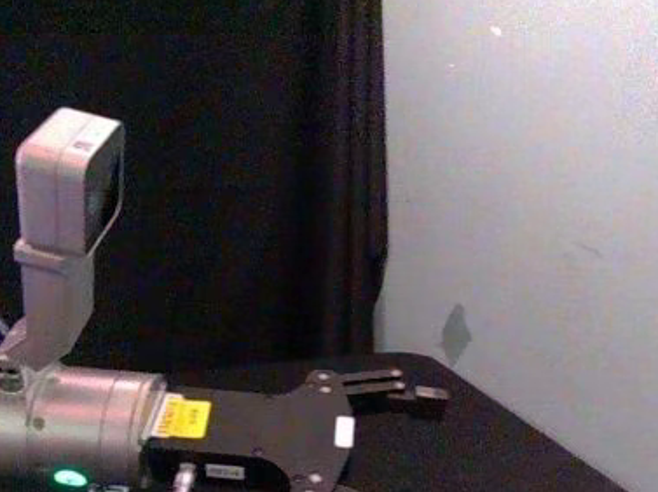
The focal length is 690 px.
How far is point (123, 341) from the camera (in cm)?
91.8
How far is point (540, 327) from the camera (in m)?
0.659
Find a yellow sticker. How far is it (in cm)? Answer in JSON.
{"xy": [189, 421], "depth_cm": 33.2}
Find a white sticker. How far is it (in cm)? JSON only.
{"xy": [341, 430], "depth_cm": 33.9}
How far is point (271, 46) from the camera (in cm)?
88.7
